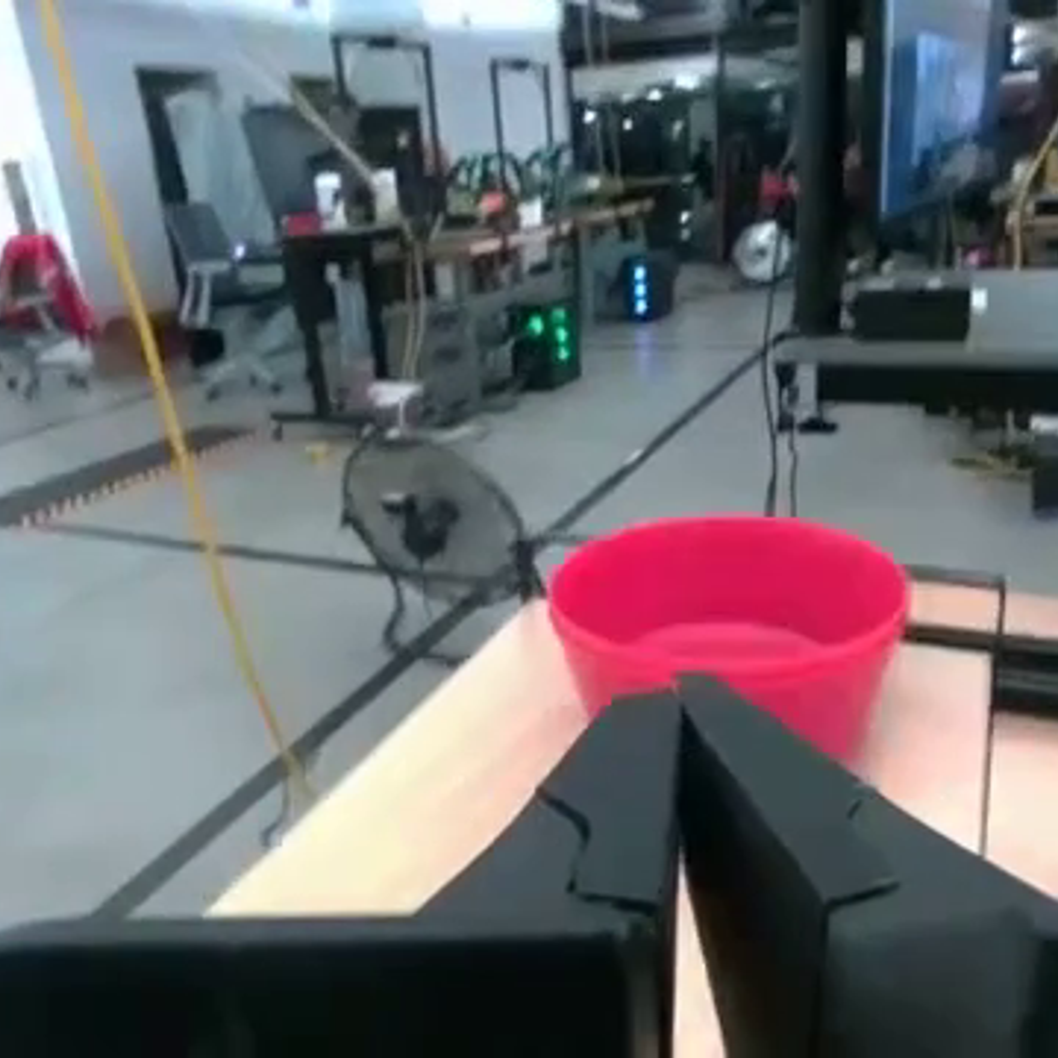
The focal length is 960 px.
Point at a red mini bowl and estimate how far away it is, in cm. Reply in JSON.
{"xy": [756, 601], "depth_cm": 36.0}
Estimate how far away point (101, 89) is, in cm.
515.2
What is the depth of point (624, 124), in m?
5.687
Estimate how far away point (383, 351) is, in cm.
456.3
